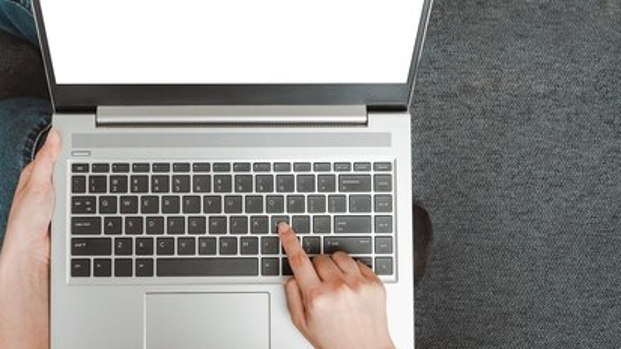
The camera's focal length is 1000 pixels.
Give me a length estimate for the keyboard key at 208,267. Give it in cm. 8.7
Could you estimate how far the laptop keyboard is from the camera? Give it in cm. 87.7
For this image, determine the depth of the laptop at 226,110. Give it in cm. 87.0
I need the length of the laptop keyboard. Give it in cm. 28.4
